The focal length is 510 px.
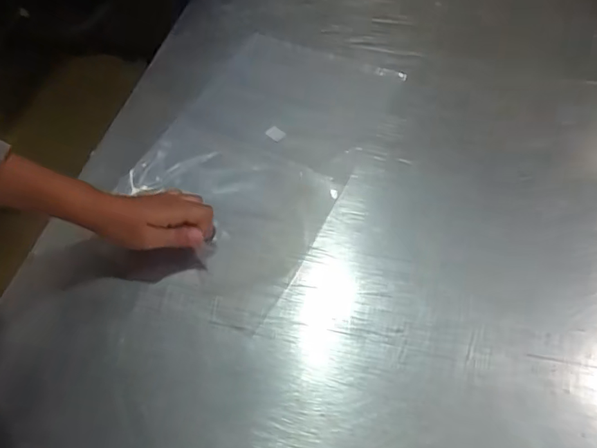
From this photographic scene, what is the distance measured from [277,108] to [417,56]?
20.5 cm

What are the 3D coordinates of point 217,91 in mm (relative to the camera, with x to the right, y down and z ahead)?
(-109, -178, 691)

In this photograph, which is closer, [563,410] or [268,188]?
[563,410]

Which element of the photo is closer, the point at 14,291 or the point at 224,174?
the point at 14,291

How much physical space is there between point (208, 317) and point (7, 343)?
0.643 feet

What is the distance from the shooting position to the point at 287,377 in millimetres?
470

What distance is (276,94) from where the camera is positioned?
2.224ft

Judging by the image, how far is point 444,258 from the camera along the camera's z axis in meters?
0.521

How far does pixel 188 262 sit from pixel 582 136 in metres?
0.469

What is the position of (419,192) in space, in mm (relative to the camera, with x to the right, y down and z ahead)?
(136, -36, 574)

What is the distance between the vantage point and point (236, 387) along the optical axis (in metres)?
0.470

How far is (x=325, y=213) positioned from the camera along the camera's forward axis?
567mm

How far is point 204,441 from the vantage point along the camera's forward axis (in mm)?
450

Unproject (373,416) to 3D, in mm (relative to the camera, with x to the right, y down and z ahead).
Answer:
(65, 168, 449)

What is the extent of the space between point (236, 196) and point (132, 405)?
0.785 feet

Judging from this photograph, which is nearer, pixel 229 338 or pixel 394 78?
pixel 229 338

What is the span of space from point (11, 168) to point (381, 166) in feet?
1.240

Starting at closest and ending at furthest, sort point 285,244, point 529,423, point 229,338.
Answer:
point 529,423 → point 229,338 → point 285,244

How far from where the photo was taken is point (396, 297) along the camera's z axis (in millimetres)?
506

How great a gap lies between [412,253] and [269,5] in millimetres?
469

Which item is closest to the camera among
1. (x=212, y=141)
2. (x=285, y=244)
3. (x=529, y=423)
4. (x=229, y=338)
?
(x=529, y=423)

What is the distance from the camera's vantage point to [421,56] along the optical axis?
691 millimetres

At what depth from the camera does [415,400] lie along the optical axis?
0.454 meters
